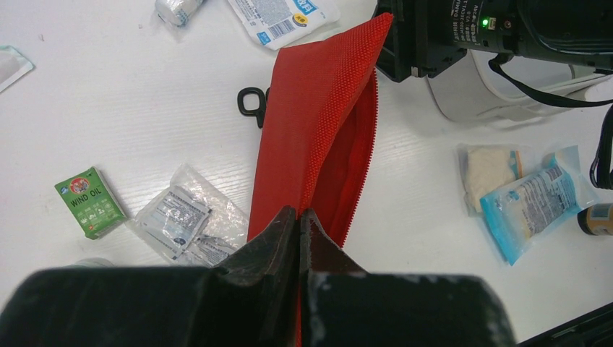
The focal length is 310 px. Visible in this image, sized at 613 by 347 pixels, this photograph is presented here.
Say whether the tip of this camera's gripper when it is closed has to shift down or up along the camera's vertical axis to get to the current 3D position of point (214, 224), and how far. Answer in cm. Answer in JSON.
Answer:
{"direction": "down", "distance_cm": 3.2}

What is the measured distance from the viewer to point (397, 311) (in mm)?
30

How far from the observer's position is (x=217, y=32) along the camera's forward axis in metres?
0.353

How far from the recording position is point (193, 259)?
308mm

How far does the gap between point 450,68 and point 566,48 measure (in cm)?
20.6

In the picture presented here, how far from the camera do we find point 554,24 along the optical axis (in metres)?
0.168

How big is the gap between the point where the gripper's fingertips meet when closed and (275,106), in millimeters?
59

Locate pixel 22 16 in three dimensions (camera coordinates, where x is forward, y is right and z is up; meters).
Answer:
(0.309, -0.286, 0.160)

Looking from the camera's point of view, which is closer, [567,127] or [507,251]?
[507,251]

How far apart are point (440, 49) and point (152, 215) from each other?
0.965 feet

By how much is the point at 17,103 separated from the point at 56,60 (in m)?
0.055

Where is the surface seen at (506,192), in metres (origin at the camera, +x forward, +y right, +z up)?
(0.396, 0.249, -0.020)

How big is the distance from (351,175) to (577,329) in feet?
1.493

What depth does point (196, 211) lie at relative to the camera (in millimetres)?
312

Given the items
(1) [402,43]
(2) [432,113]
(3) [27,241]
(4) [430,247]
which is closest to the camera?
(1) [402,43]

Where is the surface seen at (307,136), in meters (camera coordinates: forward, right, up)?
(0.136, -0.001, 0.018)

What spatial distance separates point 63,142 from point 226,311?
34.9 centimetres

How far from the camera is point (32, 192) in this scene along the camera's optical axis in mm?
290

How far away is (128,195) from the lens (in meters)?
0.308

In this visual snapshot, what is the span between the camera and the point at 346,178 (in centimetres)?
17.1

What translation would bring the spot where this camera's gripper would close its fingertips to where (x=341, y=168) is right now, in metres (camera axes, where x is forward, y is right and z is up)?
(0.021, 0.021, 0.021)

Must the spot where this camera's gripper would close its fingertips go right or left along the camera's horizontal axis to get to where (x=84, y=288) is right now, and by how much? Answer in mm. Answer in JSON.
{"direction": "left", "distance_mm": 19}

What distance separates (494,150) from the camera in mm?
411

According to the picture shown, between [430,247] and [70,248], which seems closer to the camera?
[70,248]

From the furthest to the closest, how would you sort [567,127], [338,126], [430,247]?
[567,127] > [430,247] > [338,126]

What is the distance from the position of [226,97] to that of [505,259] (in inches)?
15.65

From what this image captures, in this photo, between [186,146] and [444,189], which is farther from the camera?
[444,189]
